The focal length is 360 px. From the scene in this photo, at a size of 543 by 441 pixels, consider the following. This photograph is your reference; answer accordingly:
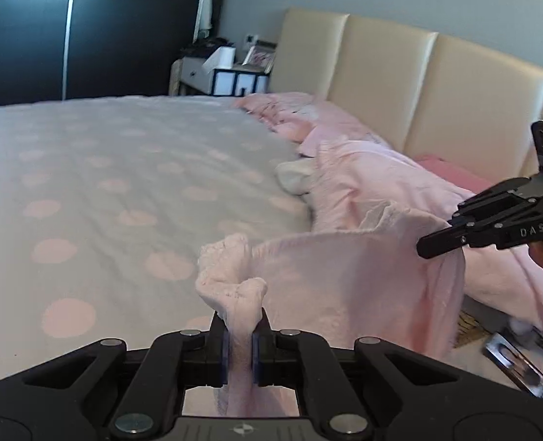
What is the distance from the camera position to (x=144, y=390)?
0.068 metres

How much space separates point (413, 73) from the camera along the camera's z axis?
1178mm

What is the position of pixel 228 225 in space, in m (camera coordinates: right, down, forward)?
(-0.076, 0.009, 0.647)

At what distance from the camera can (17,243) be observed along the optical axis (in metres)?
0.466

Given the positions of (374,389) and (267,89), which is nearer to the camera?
(374,389)

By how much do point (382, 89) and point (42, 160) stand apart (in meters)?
1.162

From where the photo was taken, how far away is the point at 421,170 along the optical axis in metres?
0.631

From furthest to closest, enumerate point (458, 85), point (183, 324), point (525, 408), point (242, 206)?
point (458, 85), point (242, 206), point (183, 324), point (525, 408)

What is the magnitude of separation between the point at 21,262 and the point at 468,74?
1.274m

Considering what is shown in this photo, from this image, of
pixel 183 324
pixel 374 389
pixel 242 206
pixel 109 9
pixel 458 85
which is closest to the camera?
pixel 374 389

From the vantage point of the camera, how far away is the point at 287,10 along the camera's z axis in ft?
5.398

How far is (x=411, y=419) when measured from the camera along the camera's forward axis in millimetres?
60

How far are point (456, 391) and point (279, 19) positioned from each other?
2048 millimetres

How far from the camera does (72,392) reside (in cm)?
6.3

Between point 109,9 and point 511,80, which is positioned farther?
point 109,9

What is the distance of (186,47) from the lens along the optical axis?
211.6 cm

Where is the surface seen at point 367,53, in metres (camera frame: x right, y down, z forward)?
(0.388, -0.657, 1.315)

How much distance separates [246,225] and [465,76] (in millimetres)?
911

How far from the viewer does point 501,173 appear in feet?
3.231

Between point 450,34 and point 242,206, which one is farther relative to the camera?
point 450,34

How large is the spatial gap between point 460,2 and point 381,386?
1.463 meters

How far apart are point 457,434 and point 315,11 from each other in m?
1.768

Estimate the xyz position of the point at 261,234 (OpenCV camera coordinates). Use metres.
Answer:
(-0.018, 0.025, 0.646)
